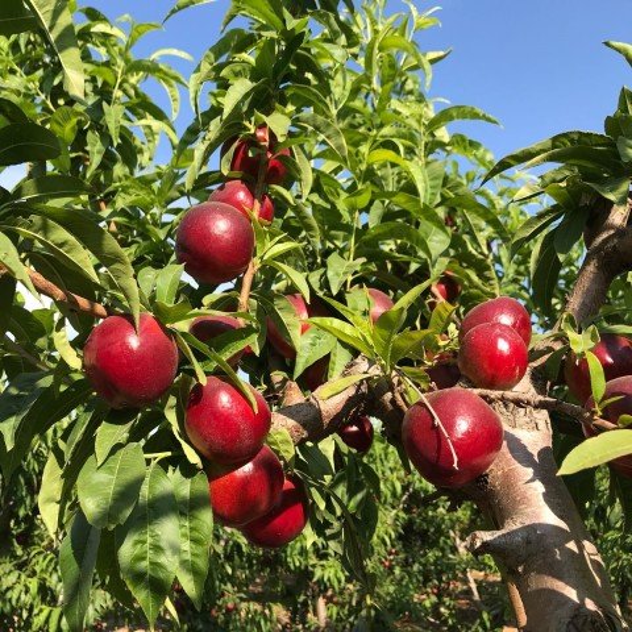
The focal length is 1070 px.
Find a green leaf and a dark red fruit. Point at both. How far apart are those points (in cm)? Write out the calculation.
Green leaf: pixel (152, 543), depth ≈ 71.9 cm
Dark red fruit: pixel (461, 432), depth ≈ 76.0 cm
Offset across the image ≈ 22.5 cm
Depth offset = 76.0 − 71.9 = 4.1 cm
Straight-line distance = √(offset across the image² + depth offset²) = √(22.5² + 4.1²) = 22.9 cm
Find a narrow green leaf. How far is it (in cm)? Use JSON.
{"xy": [194, 531], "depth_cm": 73.7}
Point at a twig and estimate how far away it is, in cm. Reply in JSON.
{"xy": [545, 406], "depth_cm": 76.1}
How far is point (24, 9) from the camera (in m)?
0.68
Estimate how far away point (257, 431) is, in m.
0.76
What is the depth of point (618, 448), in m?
0.63
